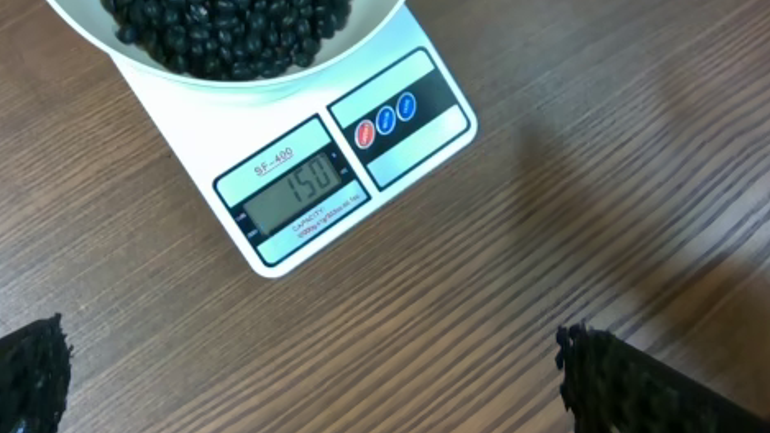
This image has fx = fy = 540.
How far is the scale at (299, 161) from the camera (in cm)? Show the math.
True size: about 15.0 cm
Edges: (191, 175), (418, 25)
Size in pixels = sqrt((418 - 191)^2 + (175 - 25)^2) = 272 px
Distance from the camera = focal length * true size / size in pixels = 540 * 15.0 / 272 = 29.8 cm
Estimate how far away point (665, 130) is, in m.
0.345
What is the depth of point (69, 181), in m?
0.283
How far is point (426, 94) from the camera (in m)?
0.300
